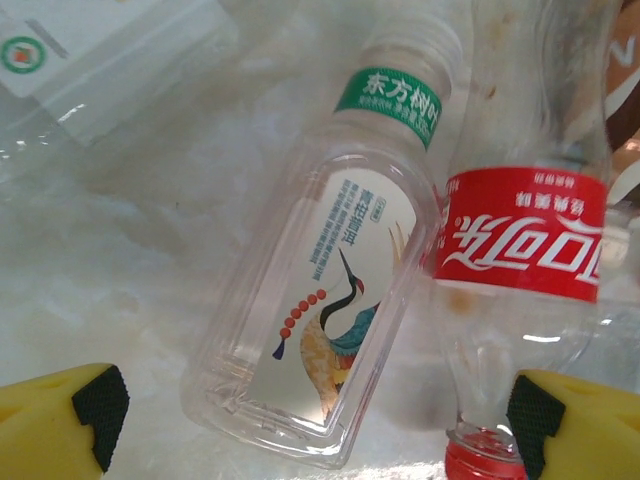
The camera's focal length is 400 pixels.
Q1. Which horizontal direction in the image must a gripper holding the Coca-Cola bottle near column 520, row 245 go to deliver it to the crane-label bottle near column 330, row 300, left or right?
A1. left

Q2. After swapping the Coca-Cola bottle near column 520, row 245 with the crane-label bottle near column 330, row 300, is the Coca-Cola bottle near column 520, row 245 on the right or left side of the crane-label bottle near column 330, row 300, as seen by the camera?
A2. left

